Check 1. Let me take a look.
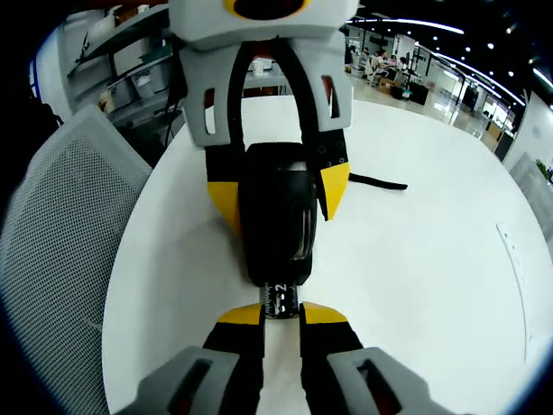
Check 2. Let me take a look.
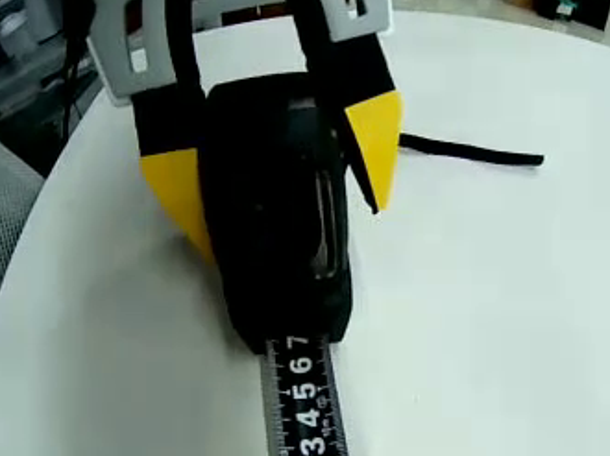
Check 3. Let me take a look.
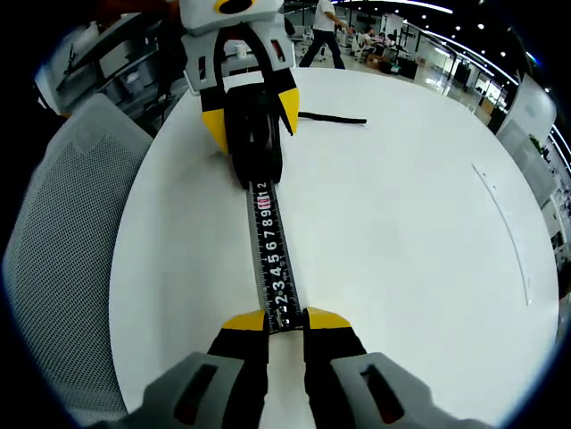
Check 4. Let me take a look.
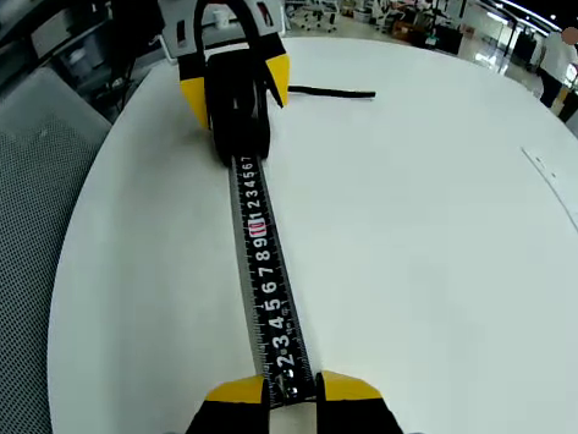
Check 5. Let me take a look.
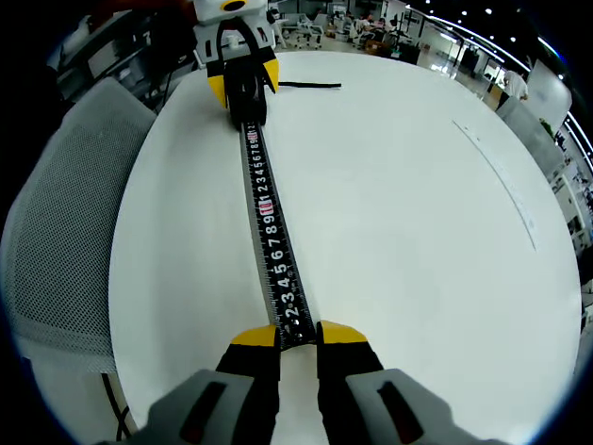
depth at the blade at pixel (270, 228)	0.149 m
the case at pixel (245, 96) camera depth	0.189 m
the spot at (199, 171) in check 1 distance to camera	0.236 m
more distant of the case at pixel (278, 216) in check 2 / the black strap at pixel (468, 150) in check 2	the black strap
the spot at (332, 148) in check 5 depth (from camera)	0.210 m
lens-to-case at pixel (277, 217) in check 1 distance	0.102 m
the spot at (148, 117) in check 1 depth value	1.198 m
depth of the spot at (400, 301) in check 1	0.124 m
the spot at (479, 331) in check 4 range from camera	0.124 m
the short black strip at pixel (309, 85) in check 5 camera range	0.289 m
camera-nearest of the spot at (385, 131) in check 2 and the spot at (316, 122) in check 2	the spot at (316, 122) in check 2
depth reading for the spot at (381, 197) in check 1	0.201 m
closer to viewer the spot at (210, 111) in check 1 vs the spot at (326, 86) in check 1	the spot at (326, 86) in check 1
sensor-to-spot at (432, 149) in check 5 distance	0.220 m
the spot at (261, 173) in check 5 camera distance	0.176 m
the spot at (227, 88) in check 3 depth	0.341 m
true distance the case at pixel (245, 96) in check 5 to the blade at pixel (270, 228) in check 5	0.158 m
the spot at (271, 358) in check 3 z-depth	0.109 m
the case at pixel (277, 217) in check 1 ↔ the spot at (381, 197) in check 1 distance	0.159 m
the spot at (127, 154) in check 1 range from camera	0.216 m
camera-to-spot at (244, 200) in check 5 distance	0.177 m
